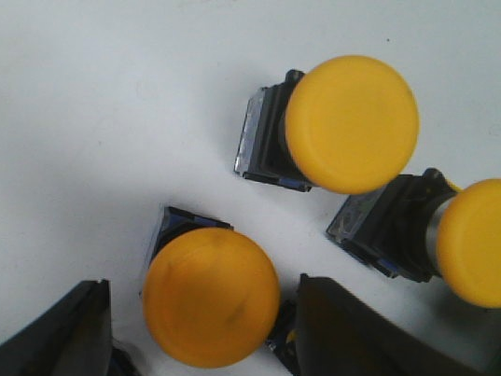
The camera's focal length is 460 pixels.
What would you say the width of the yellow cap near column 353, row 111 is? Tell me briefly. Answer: Best guess: 3.8 cm.
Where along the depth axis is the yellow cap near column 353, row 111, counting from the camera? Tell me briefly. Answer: Depth: 12.7 cm.
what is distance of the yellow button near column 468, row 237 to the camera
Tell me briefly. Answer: Estimated at 13.4 cm.
